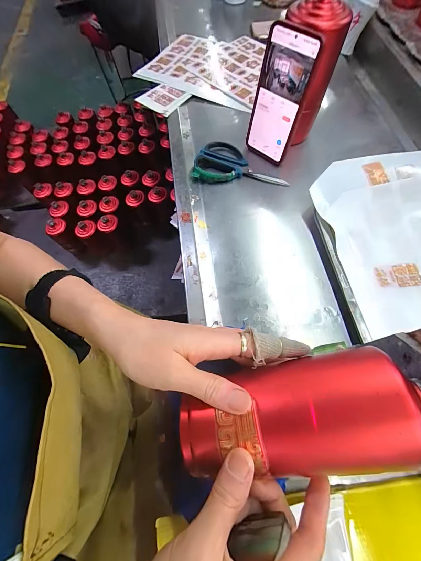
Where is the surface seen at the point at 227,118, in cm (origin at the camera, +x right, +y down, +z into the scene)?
(3.5, -33.4, 51.9)

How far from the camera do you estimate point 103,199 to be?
97.8 cm

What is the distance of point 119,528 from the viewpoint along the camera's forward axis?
30.9cm

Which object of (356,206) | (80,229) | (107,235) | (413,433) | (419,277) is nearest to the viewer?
(413,433)

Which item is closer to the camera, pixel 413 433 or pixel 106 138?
pixel 413 433

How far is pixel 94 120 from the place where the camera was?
122.0 centimetres

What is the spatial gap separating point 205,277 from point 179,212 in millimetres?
126

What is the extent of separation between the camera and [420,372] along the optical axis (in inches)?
8.02

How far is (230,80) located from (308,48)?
0.953 ft

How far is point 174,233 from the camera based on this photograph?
107.4 centimetres

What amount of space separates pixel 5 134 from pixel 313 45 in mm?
1507

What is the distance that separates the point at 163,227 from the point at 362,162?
2.651 feet

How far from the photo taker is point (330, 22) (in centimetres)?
32.4

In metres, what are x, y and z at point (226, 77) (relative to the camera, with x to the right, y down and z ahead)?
(0.037, -0.461, 0.573)

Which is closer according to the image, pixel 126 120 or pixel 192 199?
pixel 192 199

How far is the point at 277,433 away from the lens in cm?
19.0

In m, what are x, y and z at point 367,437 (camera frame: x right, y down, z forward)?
(0.110, 0.110, 0.177)

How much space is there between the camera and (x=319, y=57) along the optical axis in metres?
0.33

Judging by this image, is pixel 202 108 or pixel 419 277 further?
pixel 202 108

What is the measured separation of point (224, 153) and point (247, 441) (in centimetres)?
44.2

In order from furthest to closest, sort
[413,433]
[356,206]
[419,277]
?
[356,206]
[419,277]
[413,433]

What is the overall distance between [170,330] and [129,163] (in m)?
1.13

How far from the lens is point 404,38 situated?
23.26 inches
